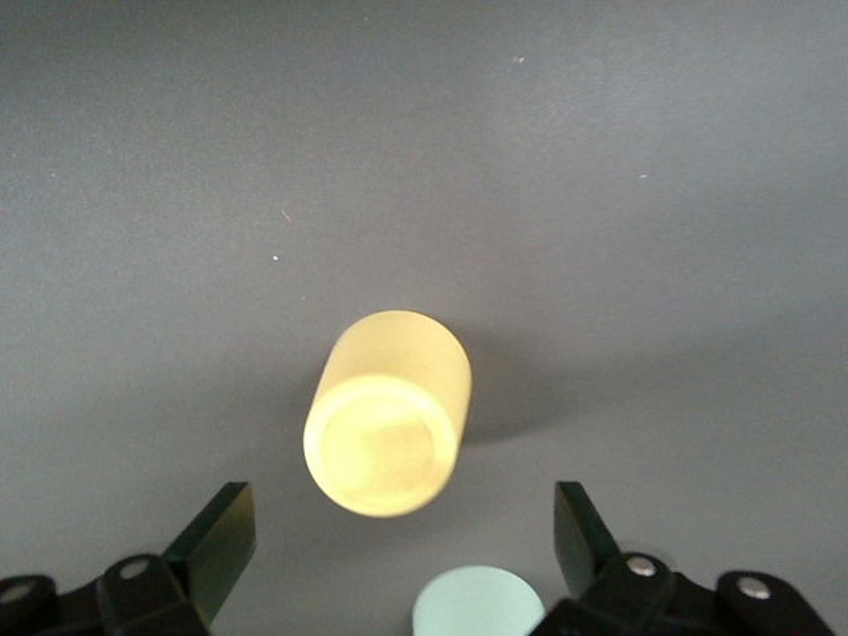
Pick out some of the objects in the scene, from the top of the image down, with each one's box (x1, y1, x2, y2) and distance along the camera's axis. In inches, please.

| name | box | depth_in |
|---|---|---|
| yellow plastic cup | [303, 310, 472, 517] | 7.3 |
| light green cup | [412, 566, 545, 636] | 10.8 |

